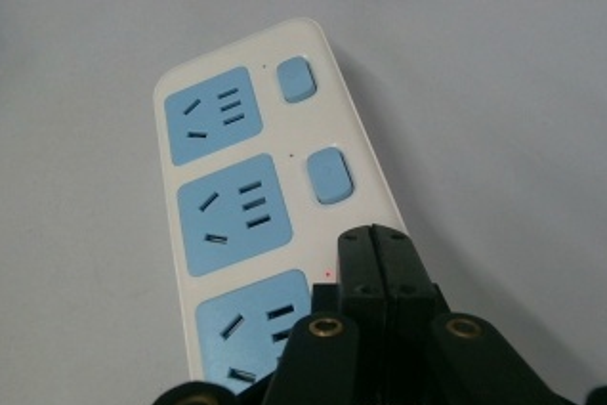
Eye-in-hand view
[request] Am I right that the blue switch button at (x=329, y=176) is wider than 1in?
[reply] no
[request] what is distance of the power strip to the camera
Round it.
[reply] 5in
